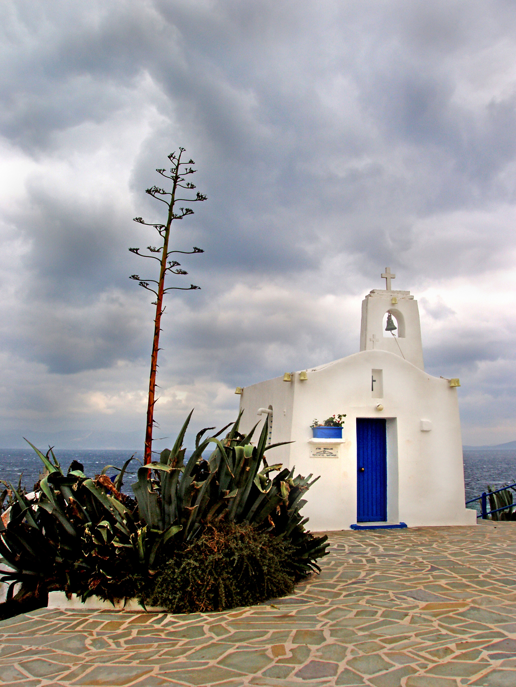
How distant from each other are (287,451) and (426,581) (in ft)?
13.1

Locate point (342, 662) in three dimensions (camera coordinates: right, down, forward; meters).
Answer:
(0.59, 2.24, 3.60)

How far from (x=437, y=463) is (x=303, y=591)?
18.8ft

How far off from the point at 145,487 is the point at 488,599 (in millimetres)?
3574

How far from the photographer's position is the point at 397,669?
348 centimetres

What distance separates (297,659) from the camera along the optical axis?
3652 mm

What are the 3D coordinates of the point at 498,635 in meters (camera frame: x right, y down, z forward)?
(1.92, 2.34, 4.12)

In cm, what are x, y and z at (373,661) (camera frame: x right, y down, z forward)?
(82, 224, 362)

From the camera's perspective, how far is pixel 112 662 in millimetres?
3686

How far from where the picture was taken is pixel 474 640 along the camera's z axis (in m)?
4.00

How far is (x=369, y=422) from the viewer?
33.5 ft

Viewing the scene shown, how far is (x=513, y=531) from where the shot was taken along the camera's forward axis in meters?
9.85

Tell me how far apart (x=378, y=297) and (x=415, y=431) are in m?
3.02

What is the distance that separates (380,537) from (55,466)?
5709 mm

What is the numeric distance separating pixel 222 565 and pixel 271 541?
75 cm

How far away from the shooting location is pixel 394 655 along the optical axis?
3725 mm

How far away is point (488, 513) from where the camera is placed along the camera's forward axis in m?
11.7

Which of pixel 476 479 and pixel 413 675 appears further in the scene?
pixel 476 479

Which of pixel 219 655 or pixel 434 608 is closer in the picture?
pixel 219 655

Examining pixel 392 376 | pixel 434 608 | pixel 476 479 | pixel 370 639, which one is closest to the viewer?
pixel 370 639

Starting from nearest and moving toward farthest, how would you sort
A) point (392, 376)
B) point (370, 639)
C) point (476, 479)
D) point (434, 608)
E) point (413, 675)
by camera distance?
point (413, 675) → point (370, 639) → point (434, 608) → point (392, 376) → point (476, 479)

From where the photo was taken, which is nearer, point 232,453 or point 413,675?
point 413,675

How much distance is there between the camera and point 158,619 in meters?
4.58
